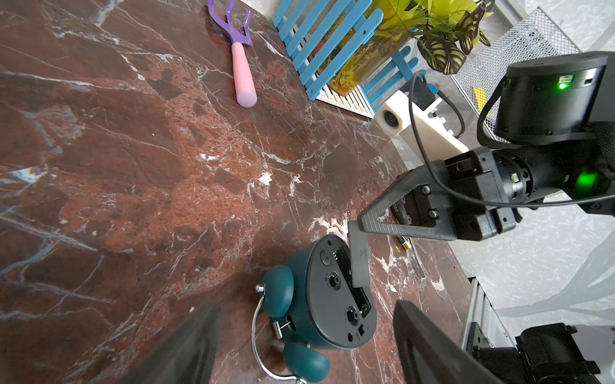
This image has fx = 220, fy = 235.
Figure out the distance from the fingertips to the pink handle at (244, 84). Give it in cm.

26.1

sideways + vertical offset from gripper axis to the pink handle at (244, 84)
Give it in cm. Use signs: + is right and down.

(-7.8, -7.7)

